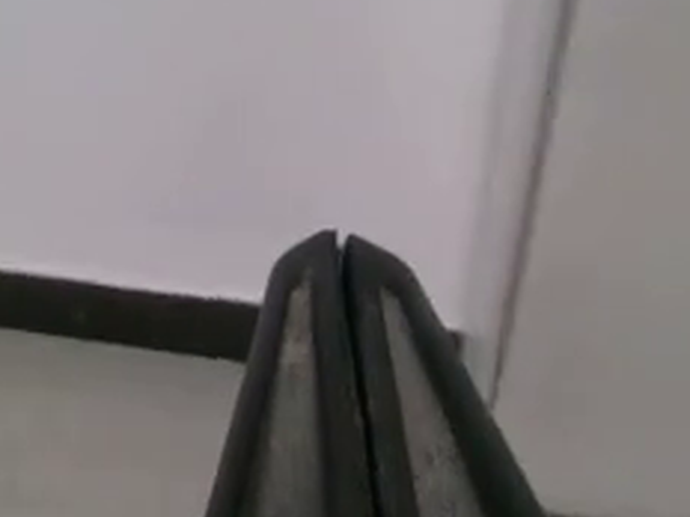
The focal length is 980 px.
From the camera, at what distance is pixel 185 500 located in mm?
772

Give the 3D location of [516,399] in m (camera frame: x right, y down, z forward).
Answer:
(0.099, 0.084, 0.586)

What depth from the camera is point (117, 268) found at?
878mm

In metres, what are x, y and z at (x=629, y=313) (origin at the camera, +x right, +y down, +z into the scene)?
(0.152, 0.031, 0.546)

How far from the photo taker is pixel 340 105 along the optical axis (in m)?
0.77

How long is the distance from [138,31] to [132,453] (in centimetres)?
35.0

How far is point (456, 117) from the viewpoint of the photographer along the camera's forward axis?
76.7 centimetres

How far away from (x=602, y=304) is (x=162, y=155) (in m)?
0.41

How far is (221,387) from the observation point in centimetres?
87.1

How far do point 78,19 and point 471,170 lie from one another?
13.08 inches

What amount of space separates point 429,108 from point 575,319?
0.879 ft

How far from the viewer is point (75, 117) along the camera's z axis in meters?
0.80

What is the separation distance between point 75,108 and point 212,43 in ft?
0.44

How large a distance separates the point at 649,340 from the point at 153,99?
0.44 m

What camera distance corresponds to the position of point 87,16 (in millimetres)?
757

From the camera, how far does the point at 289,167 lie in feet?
2.64

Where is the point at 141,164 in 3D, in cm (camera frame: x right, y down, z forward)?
(-17.7, -8.0, 82.0)

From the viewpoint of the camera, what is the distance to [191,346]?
0.90 meters
